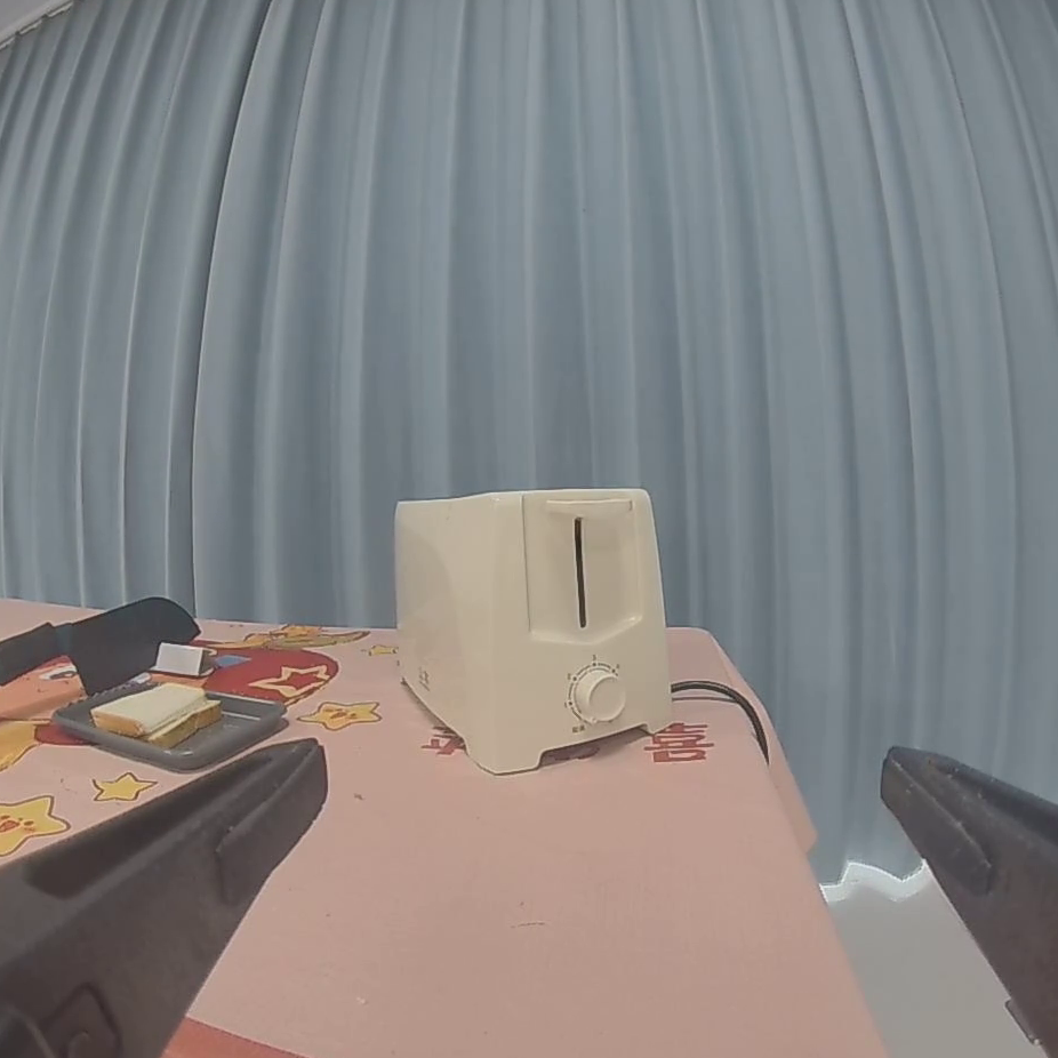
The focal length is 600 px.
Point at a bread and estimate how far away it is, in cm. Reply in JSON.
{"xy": [155, 715], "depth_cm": 30.8}
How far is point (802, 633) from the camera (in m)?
1.159
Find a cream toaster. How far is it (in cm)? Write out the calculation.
Location: (529, 600)
Opposite edges: (521, 491), (541, 760)
Apparent size = sqrt((541 - 521)^2 + (760 - 491)^2) = 270 px
True size: about 15.5 cm
Distance from the camera = focal length * true size / apparent size = 600 * 15.5 / 270 = 34.4 cm
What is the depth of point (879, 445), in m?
1.169
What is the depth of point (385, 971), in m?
0.155
